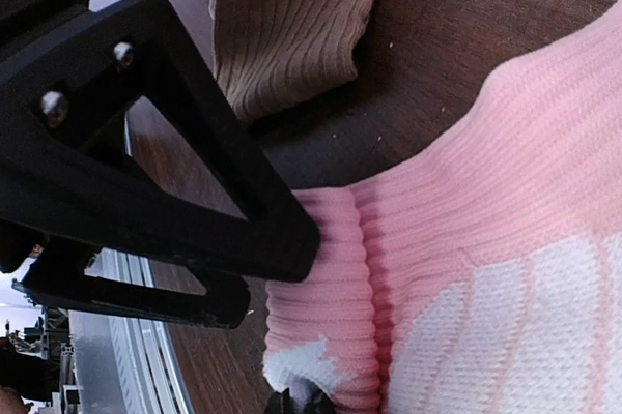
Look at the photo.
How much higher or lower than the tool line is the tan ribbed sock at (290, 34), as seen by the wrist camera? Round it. Shift 4 inches up to line up.
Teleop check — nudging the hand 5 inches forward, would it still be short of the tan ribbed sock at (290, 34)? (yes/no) no
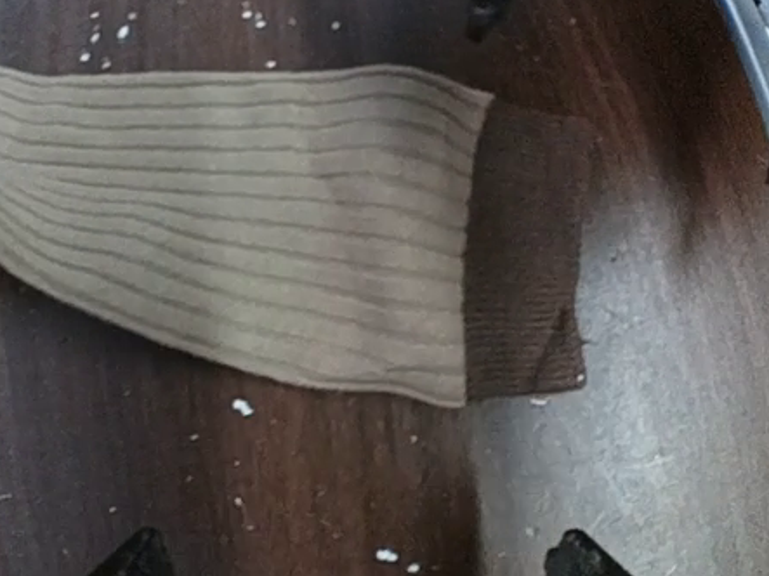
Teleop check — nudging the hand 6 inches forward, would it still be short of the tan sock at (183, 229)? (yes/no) no
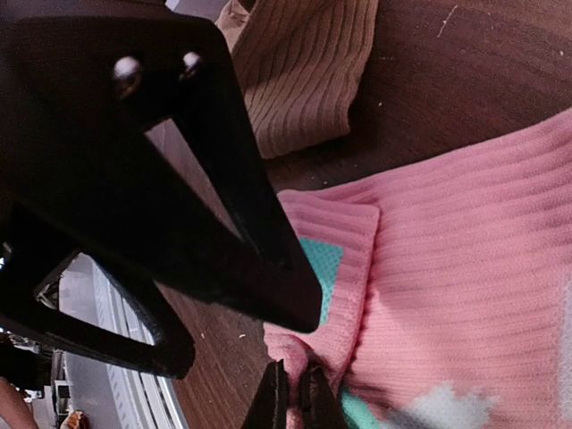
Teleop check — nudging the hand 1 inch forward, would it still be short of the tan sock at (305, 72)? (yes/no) yes
